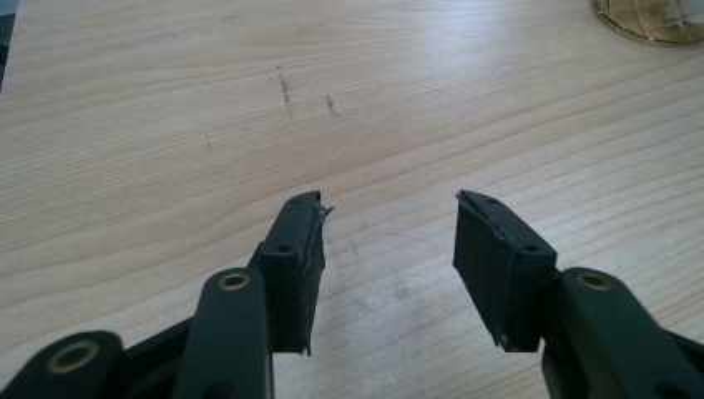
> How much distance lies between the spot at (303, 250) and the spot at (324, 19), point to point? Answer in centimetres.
Approx. 18.9 cm
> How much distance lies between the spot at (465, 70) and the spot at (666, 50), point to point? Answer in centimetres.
Approx. 11.5 cm
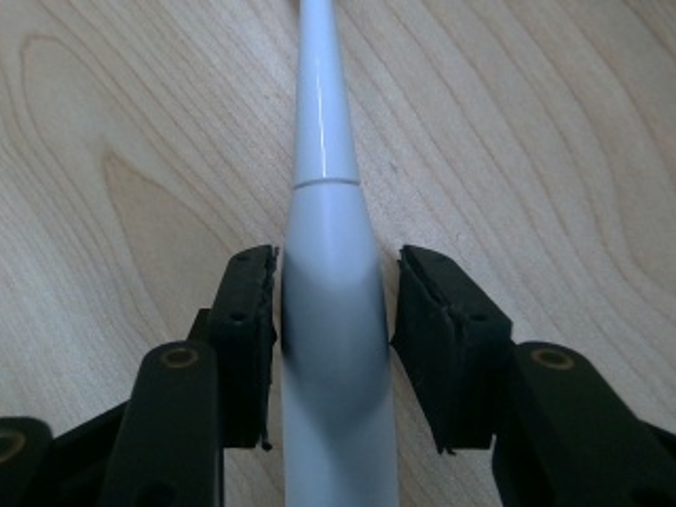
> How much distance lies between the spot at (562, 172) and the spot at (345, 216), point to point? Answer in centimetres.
Approx. 6.4 cm
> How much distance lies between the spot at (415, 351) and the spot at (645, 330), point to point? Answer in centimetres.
Approx. 6.6 cm
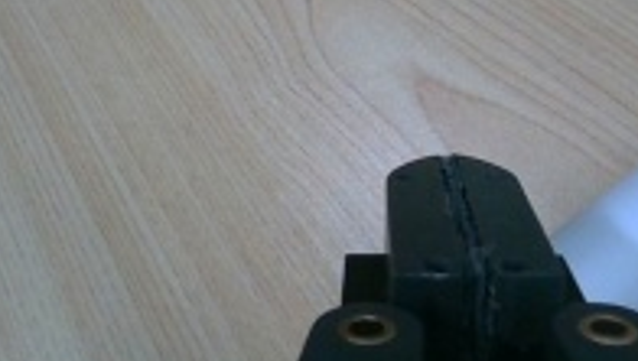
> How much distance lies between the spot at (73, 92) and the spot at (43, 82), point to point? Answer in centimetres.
Approx. 1.0 cm
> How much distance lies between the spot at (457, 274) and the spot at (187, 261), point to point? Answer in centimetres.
Approx. 8.4 cm
